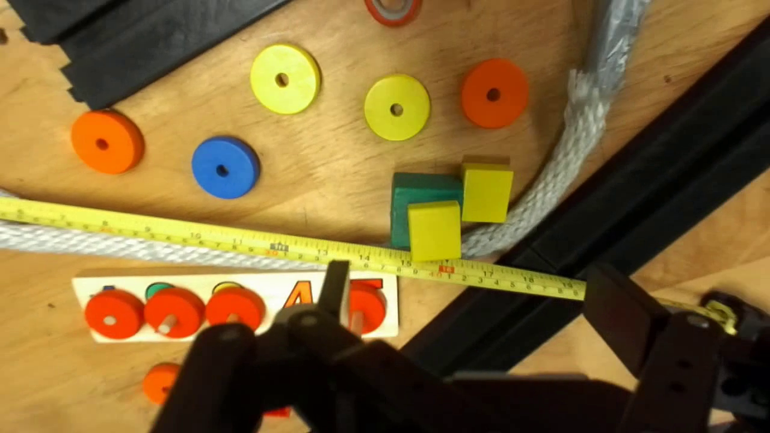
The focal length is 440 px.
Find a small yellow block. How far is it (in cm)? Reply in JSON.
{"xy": [435, 231], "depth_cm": 24.1}
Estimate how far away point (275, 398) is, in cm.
11.4
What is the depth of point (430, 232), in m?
0.241
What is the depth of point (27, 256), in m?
0.297
